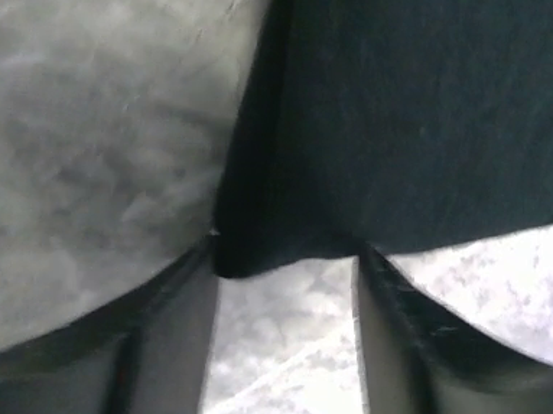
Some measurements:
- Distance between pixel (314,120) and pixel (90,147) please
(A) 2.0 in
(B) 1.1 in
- A
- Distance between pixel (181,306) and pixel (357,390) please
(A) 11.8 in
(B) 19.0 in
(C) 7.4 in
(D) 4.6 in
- C
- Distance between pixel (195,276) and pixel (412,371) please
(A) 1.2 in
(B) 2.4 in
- B
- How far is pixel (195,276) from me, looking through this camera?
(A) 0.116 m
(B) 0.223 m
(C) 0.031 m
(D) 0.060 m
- A
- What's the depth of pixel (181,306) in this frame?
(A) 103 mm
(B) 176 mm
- A
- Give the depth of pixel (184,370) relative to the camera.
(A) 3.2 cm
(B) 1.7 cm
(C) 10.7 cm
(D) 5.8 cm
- C
